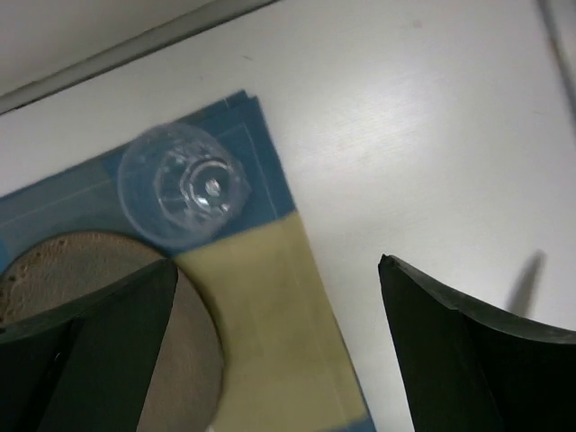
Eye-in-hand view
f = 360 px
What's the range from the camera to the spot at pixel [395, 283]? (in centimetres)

12.7 cm.

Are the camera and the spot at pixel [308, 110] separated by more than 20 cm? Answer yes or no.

Yes.

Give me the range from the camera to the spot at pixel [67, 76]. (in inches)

13.7 in.

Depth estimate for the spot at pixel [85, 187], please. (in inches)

13.6 in.

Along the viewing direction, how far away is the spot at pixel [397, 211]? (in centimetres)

31.8 cm.

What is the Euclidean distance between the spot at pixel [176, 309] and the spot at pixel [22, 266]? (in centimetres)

15.5 cm.

